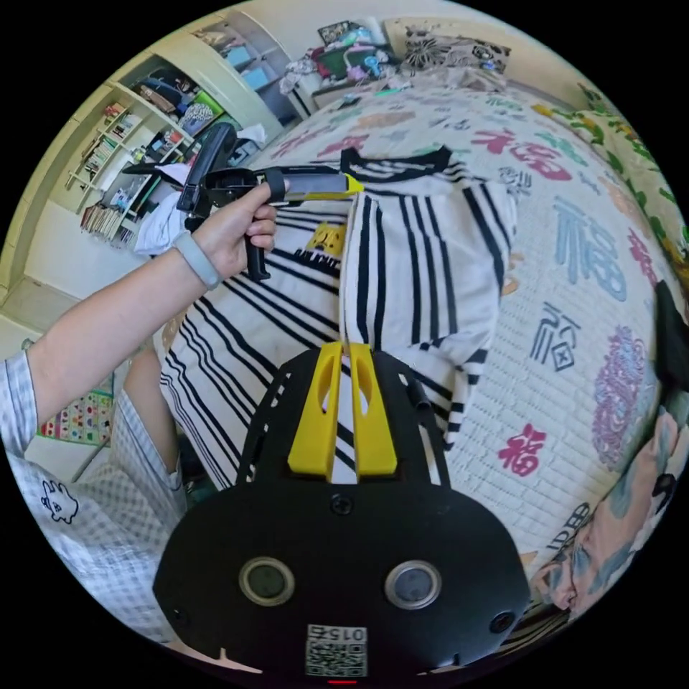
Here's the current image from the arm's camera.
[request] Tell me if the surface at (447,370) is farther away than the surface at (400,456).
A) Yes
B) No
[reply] A
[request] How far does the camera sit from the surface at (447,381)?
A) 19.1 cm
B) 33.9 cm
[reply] A
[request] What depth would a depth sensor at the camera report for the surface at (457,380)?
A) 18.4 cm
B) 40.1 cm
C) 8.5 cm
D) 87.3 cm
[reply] A
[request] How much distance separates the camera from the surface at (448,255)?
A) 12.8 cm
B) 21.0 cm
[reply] B
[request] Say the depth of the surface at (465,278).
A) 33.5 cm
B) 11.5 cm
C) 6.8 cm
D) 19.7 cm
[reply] D
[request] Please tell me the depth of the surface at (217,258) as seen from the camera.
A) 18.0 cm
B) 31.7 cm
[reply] A
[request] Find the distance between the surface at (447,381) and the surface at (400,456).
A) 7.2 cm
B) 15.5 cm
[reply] B
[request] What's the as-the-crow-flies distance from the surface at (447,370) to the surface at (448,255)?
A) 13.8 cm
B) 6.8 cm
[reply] A
